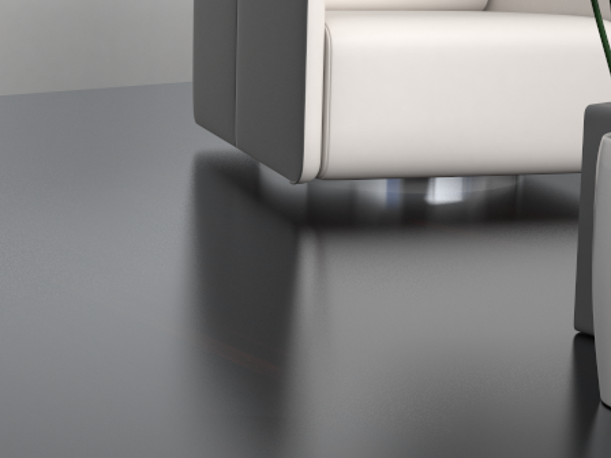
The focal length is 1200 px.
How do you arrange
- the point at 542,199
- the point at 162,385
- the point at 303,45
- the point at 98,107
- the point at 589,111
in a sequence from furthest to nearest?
the point at 98,107
the point at 542,199
the point at 303,45
the point at 589,111
the point at 162,385

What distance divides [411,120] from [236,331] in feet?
2.93

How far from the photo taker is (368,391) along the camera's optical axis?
58.2 inches

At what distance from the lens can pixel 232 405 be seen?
1412mm

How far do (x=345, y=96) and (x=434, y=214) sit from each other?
29 centimetres

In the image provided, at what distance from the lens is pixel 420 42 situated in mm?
2397

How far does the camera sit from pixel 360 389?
58.5 inches

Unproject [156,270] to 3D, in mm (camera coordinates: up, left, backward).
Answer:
(-67, 239, -1942)

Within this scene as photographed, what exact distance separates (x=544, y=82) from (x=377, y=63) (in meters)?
0.37

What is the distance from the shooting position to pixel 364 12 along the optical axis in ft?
8.42

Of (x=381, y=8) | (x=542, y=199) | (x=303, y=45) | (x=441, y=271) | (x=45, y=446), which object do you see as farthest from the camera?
(x=381, y=8)

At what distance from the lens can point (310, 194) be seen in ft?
8.44

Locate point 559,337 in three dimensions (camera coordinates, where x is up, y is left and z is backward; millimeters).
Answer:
(-141, -339, -1719)

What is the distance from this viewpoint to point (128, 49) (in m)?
4.29

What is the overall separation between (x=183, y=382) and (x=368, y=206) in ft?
3.50

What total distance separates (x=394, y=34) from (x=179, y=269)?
2.38 feet

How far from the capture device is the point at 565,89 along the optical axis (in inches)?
99.4

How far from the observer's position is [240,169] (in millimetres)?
2813

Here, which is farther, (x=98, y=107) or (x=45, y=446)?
(x=98, y=107)

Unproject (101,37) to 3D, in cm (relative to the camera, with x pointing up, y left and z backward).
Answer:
(68, 72, -419)

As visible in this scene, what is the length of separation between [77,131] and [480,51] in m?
1.29

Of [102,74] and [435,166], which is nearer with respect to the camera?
[435,166]
